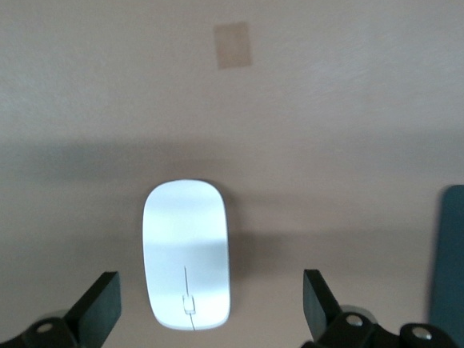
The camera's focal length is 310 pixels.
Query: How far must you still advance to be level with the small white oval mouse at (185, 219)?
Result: 4.9 cm
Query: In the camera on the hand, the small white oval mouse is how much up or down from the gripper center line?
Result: Up 1.7 cm
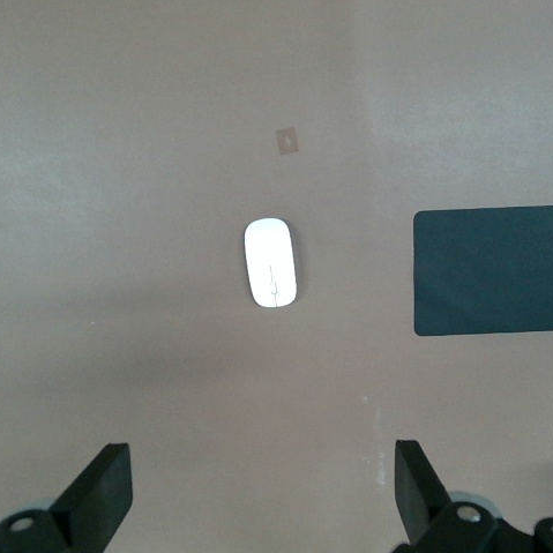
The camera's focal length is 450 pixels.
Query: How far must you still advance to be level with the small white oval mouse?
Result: 40.0 cm
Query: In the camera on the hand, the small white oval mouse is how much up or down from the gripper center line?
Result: Up 5.2 cm
